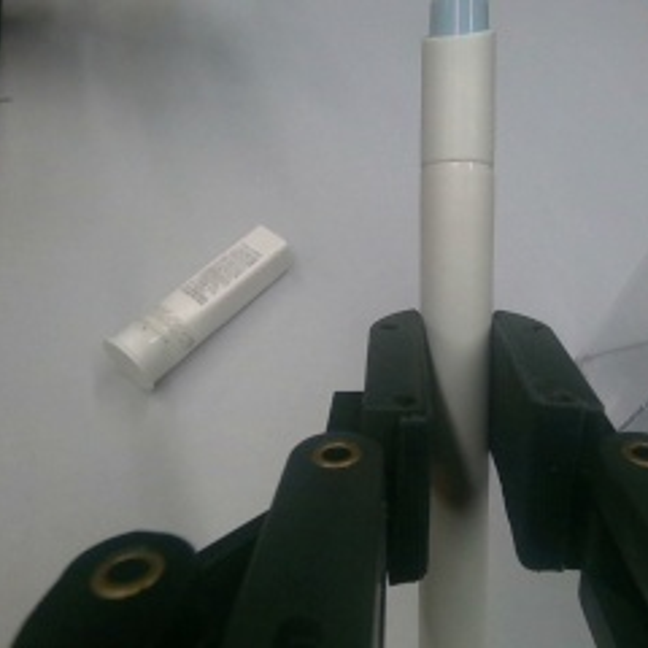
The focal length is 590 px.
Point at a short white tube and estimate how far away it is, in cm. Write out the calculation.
Position in the image: (201, 306)
Edges: (128, 364), (284, 244)
Apparent size = sqrt((284 - 128)^2 + (364 - 244)^2) = 197 px
Actual size ≈ 8.8 cm
Depth = focal length * actual size / apparent size = 590 * 8.8 / 197 = 26.4 cm
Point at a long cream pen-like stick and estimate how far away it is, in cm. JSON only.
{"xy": [457, 230], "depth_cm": 9.6}
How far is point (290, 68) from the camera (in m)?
0.386
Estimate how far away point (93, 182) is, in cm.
30.9
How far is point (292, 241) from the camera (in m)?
0.302
